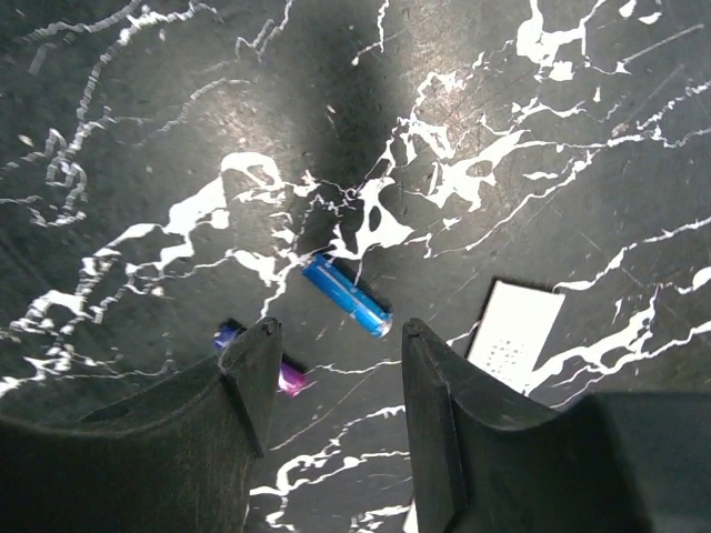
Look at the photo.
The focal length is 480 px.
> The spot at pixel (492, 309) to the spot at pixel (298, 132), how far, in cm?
Best guess: 10 cm.
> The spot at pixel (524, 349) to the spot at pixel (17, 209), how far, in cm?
Best guess: 21 cm.
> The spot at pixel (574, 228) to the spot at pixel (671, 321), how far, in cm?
Best guess: 6 cm.
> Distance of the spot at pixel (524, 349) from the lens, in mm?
The camera is 201 mm from the spot at pixel (524, 349).
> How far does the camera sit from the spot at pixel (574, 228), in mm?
Estimated at 184 mm.
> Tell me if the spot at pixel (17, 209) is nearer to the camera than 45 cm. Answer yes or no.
yes
